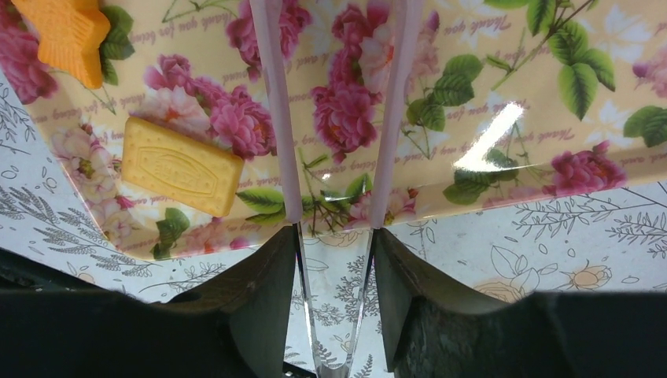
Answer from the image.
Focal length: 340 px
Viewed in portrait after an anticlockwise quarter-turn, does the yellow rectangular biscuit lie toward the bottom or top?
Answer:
bottom
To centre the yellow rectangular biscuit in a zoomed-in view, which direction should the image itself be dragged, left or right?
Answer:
right
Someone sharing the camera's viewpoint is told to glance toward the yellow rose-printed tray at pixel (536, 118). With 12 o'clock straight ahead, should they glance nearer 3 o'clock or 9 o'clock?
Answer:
3 o'clock
